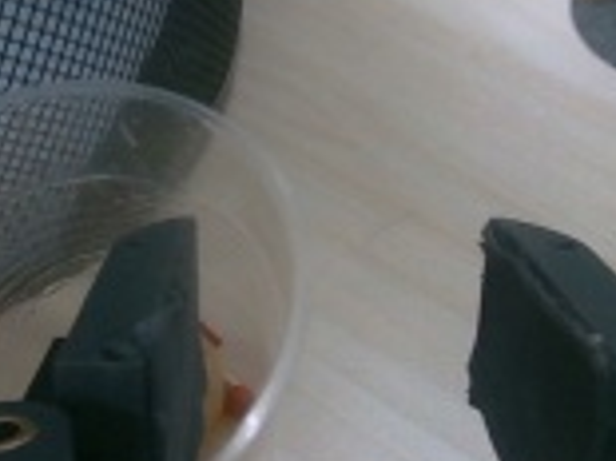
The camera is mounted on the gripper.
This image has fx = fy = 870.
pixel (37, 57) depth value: 160 mm
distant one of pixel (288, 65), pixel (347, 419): pixel (288, 65)
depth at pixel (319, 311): 218 mm
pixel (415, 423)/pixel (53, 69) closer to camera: pixel (53, 69)
